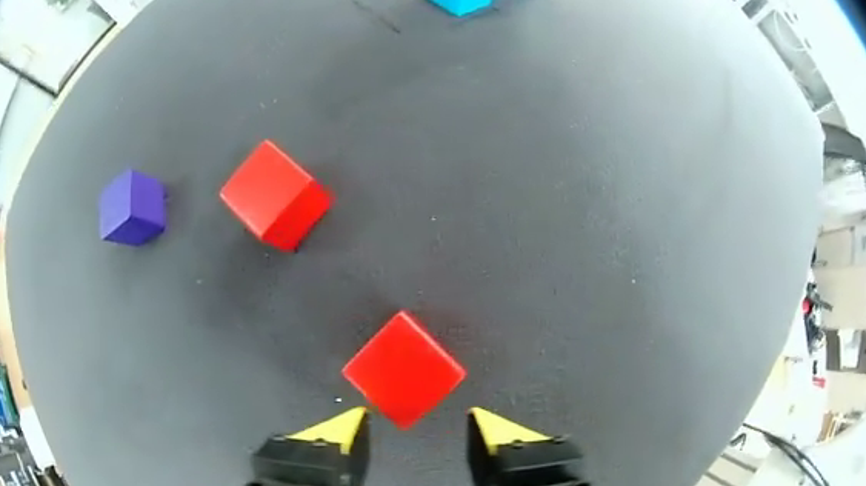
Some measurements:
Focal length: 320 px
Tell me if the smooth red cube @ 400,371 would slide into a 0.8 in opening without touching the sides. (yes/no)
No
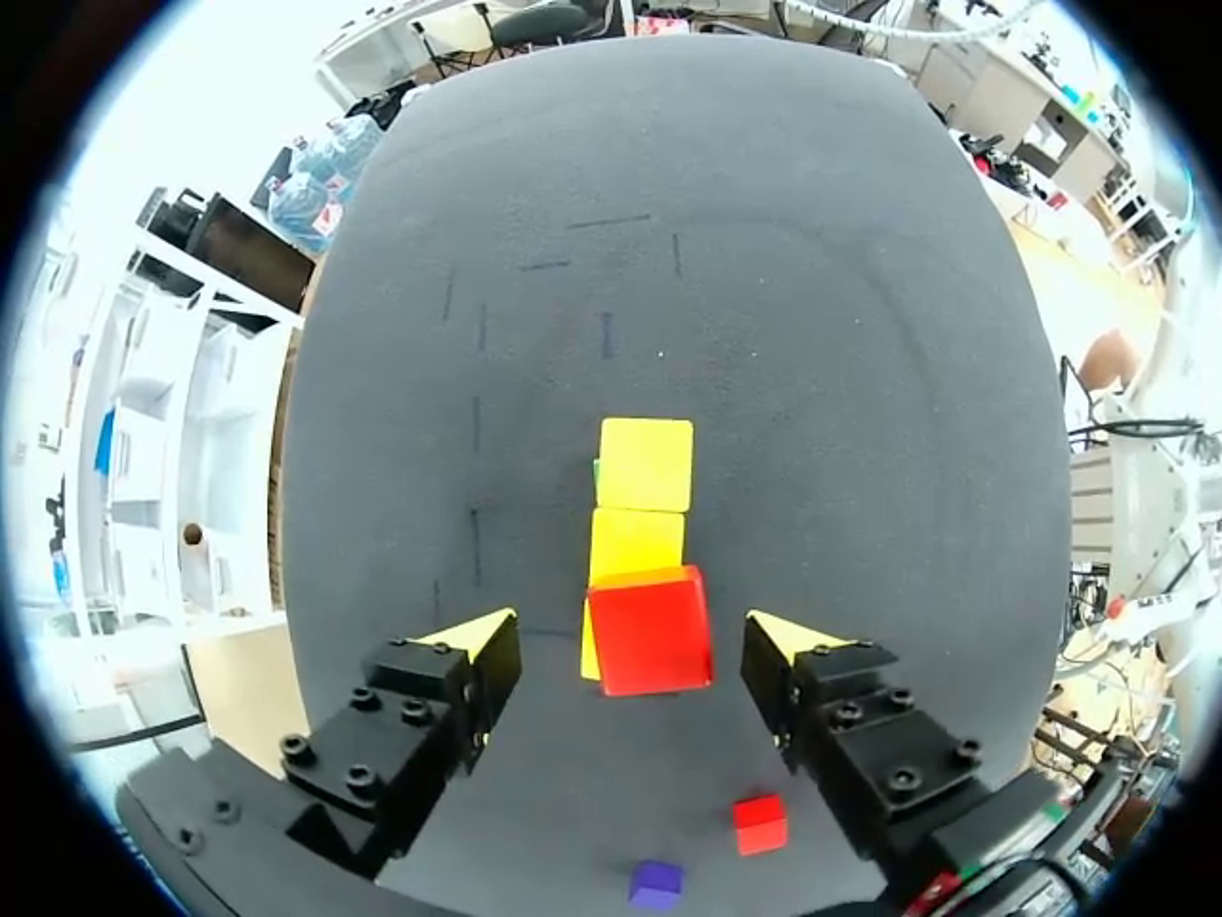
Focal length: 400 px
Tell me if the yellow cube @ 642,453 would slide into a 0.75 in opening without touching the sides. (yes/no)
No
